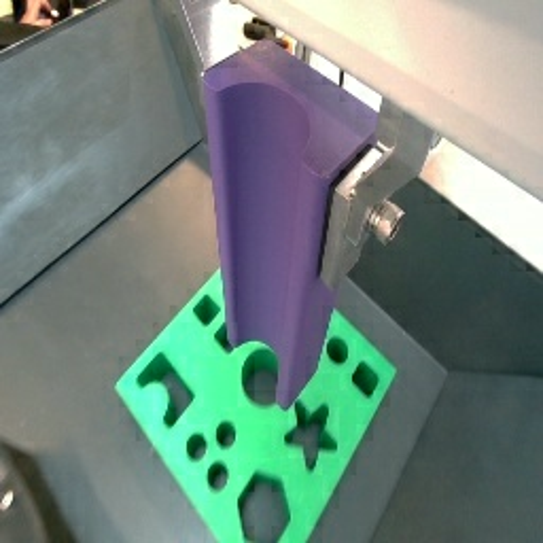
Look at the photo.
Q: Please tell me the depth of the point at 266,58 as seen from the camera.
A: 13.1 cm
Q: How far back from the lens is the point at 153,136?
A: 56.1 cm
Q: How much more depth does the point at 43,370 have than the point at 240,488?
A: 9.3 cm
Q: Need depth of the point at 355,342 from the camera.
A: 40.1 cm
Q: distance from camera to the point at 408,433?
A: 40.6 cm
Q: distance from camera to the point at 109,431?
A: 39.5 cm
